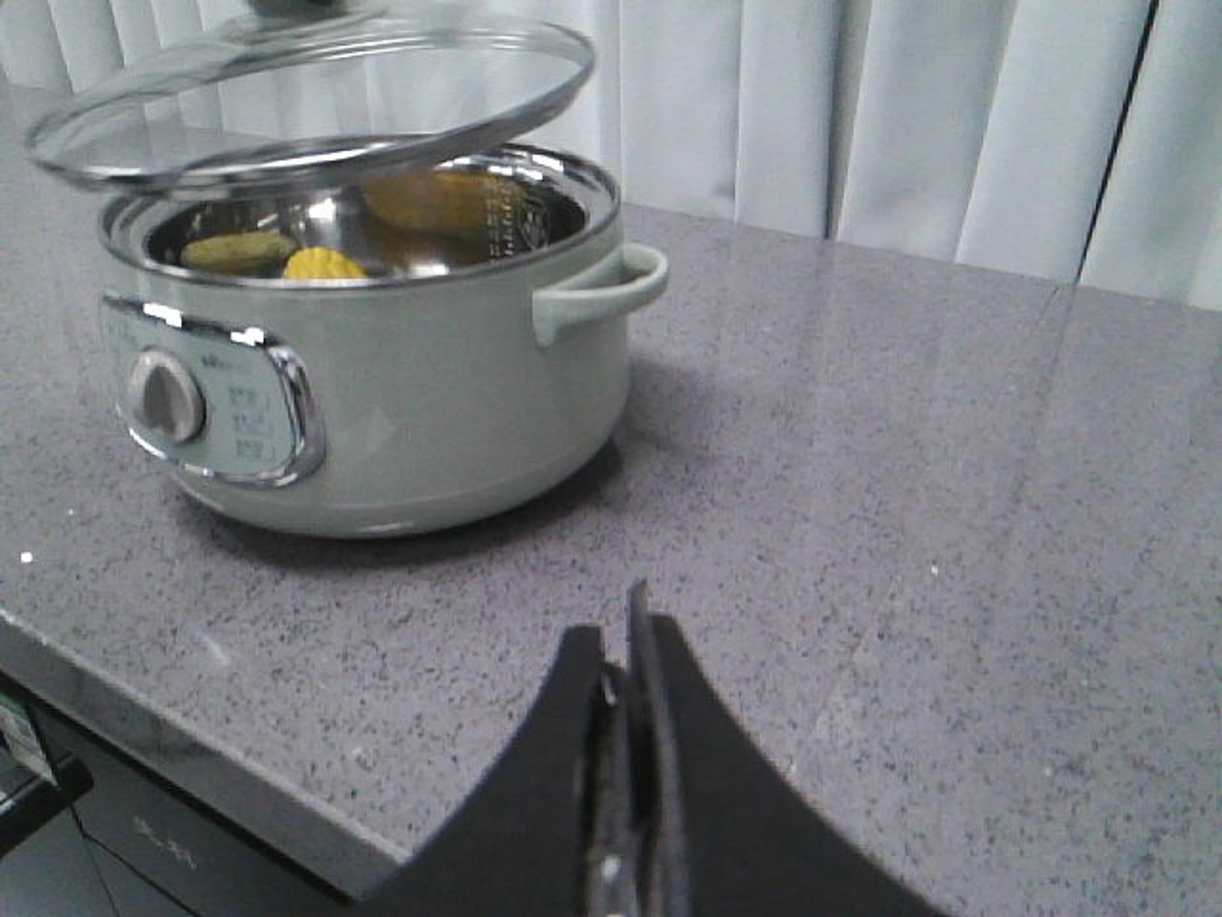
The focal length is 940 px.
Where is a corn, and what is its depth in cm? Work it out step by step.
Location: (312, 262)
Edges: (286, 264), (355, 262)
Apparent size = √((355 − 286)² + (264 − 262)²) = 69 px
Real size ≈ 3.7 cm
Depth = focal length × real size / apparent size = 940 × 3.7 / 69 = 50.4 cm
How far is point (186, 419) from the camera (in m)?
0.377
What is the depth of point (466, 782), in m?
0.322
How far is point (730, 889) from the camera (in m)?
0.063
